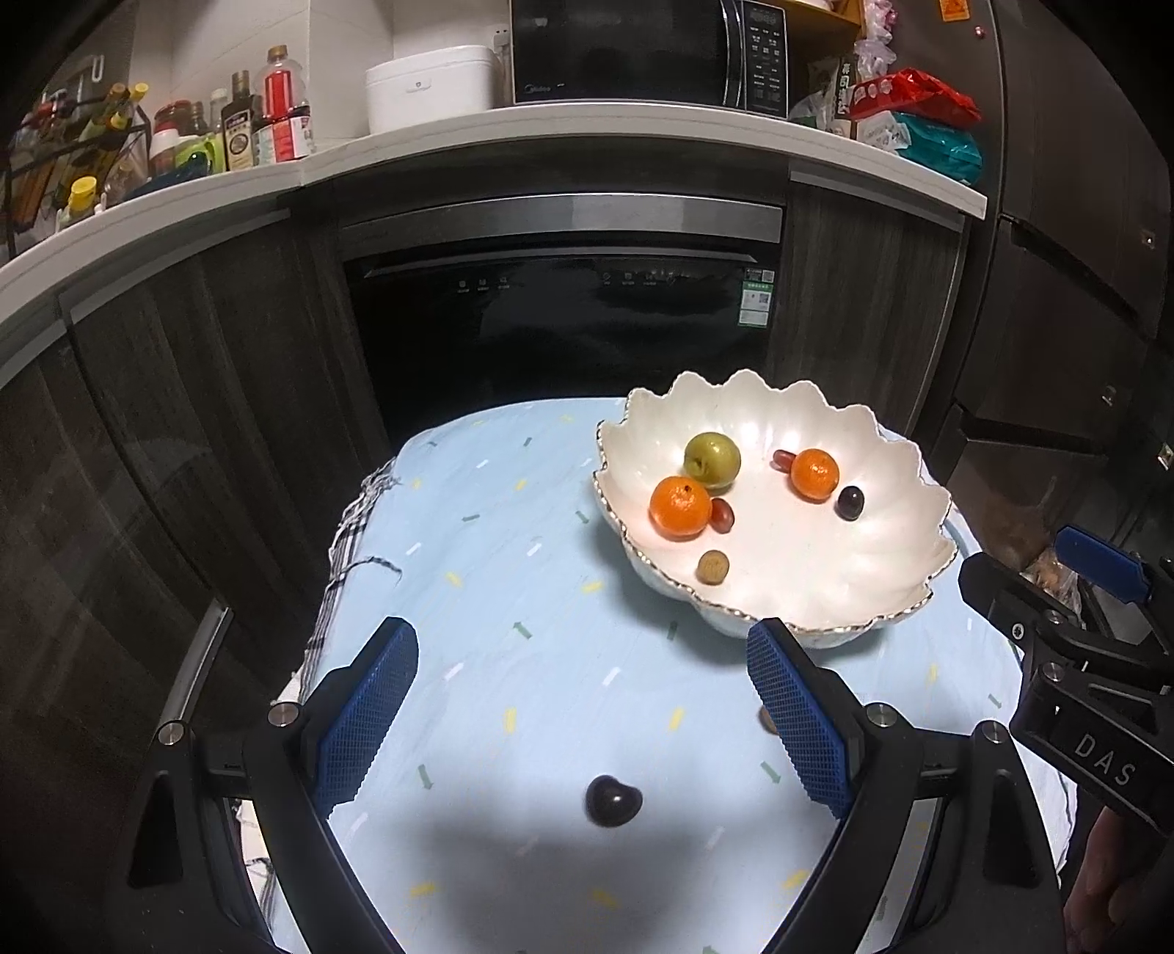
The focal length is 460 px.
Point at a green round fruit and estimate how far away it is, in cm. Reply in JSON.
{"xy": [711, 455], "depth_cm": 34.4}
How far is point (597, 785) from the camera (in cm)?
19.1
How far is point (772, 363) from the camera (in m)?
0.597
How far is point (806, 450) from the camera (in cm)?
35.3
